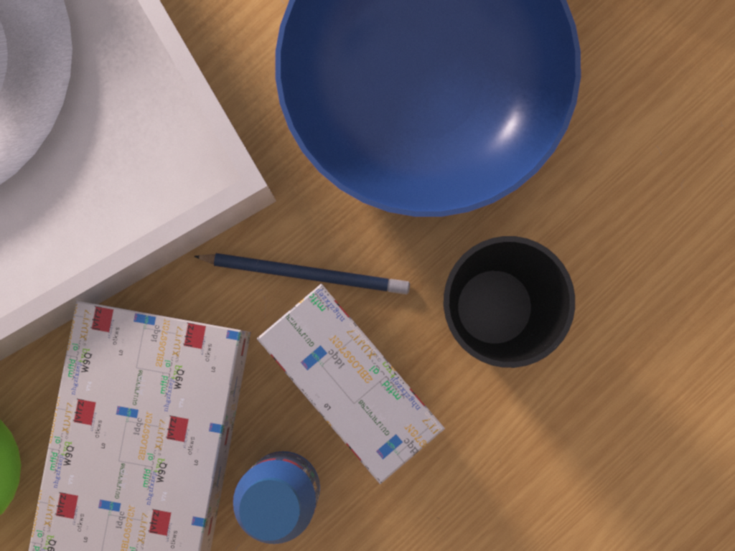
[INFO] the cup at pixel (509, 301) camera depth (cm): 80.8
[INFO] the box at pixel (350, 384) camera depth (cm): 63.8
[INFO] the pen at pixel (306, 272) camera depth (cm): 80.5
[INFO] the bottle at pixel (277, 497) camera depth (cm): 69.3
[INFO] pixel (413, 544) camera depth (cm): 80.4
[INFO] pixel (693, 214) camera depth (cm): 81.5
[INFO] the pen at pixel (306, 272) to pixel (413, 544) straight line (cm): 16.8
